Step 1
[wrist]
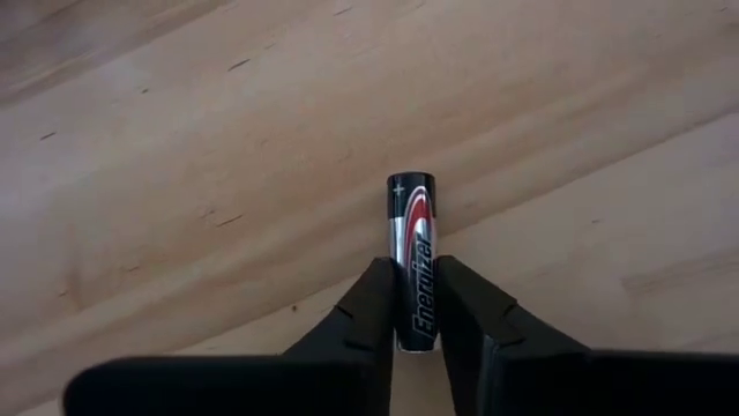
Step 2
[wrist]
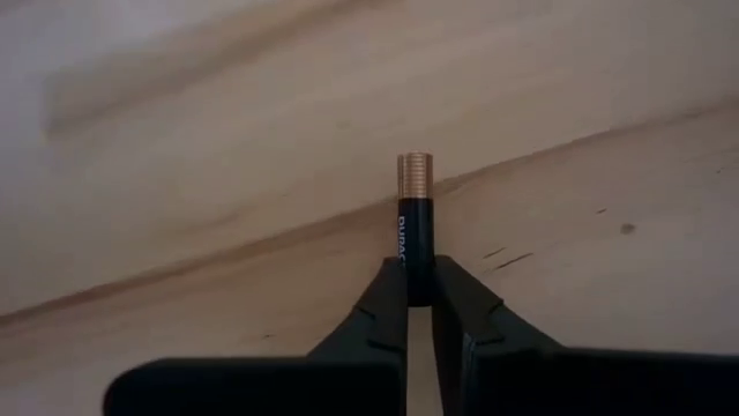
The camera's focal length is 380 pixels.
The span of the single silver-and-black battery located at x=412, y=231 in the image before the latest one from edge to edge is 11mm.
